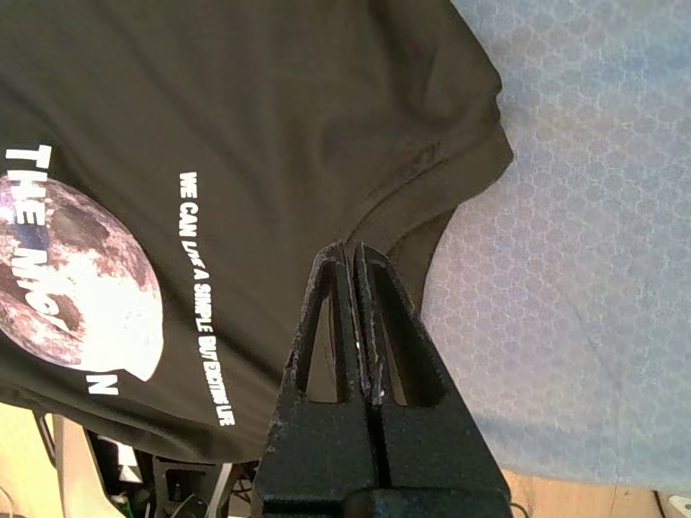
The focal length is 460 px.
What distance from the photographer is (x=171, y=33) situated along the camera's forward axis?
194mm

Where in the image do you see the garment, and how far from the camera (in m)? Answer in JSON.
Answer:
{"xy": [210, 93], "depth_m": 0.198}

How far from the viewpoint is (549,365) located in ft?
0.716

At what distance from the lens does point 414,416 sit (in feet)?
0.269

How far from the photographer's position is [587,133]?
0.184 m

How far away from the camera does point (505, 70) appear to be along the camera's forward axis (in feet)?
0.595

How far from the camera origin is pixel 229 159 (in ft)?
0.675

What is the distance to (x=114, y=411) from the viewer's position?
0.272m

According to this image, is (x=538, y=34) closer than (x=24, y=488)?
Yes

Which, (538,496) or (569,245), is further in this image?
(538,496)

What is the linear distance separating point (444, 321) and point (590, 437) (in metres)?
0.089

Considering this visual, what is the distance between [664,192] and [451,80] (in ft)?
0.310

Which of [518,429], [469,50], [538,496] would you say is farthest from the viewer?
[538,496]

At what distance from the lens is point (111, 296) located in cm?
22.6

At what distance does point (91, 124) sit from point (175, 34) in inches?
2.35

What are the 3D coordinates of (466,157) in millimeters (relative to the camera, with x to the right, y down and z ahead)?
(43, -37, 172)

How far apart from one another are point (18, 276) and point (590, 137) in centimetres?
26.7

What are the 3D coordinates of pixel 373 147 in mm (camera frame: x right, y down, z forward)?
(11, -45, 189)
